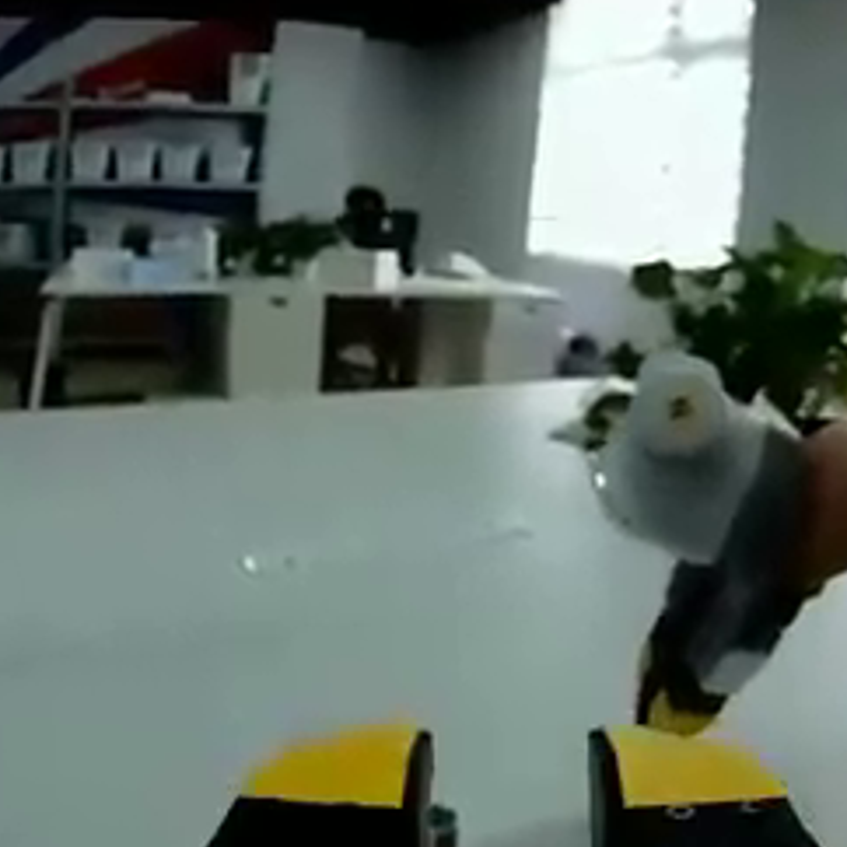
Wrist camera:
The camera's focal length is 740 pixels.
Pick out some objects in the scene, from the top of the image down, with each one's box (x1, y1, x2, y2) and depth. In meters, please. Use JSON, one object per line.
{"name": "white storage bin", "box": [70, 133, 108, 186], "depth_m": 4.619}
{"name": "white storage bin", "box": [108, 136, 161, 186], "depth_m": 4.801}
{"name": "white storage bin", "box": [206, 140, 256, 186], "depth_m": 5.206}
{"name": "green potted plant", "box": [220, 217, 343, 276], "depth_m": 3.459}
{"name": "white desk", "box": [28, 270, 560, 410], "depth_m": 3.413}
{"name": "white cabinet", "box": [224, 287, 326, 399], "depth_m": 3.043}

